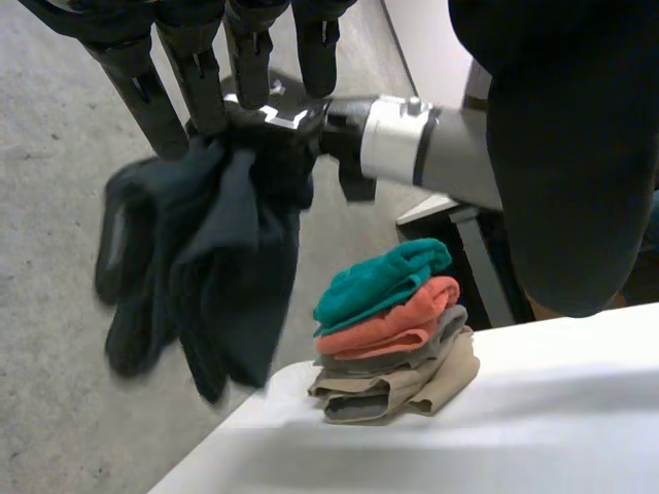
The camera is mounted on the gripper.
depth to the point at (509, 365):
58 centimeters.
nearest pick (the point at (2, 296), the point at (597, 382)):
The point at (597, 382).
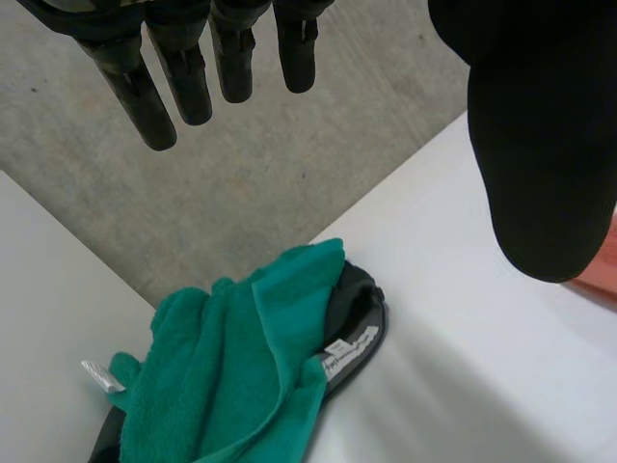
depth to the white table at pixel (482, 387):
24 centimeters.
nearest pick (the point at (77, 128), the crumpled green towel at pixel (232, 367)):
The crumpled green towel at pixel (232, 367).
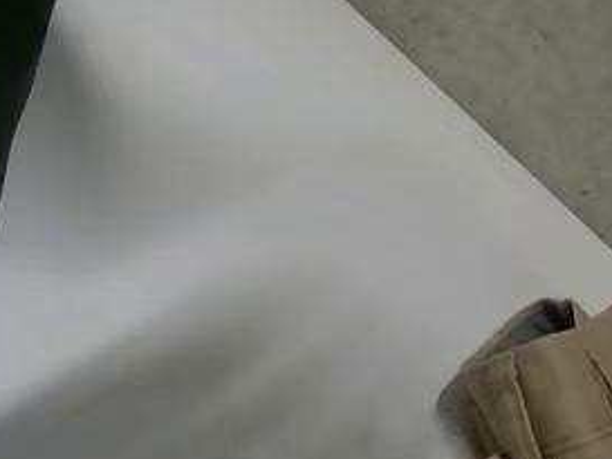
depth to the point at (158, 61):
41 centimeters.
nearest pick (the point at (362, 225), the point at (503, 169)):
The point at (362, 225).
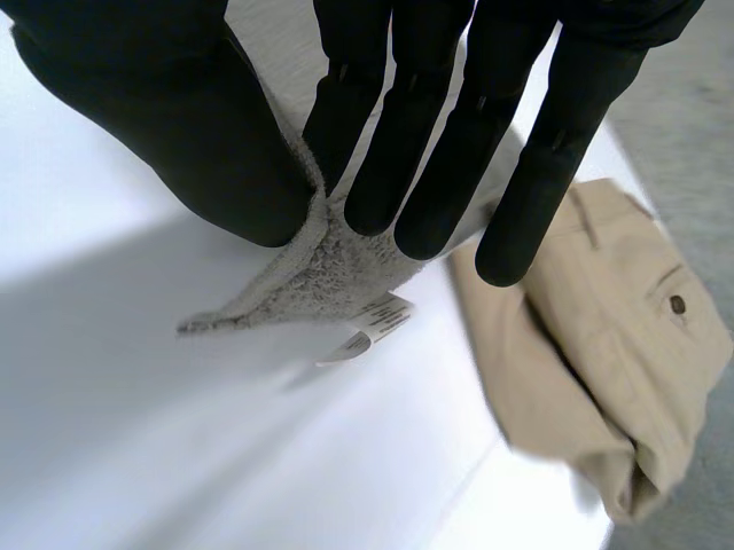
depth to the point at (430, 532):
25 centimeters.
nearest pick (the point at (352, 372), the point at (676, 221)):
The point at (352, 372).
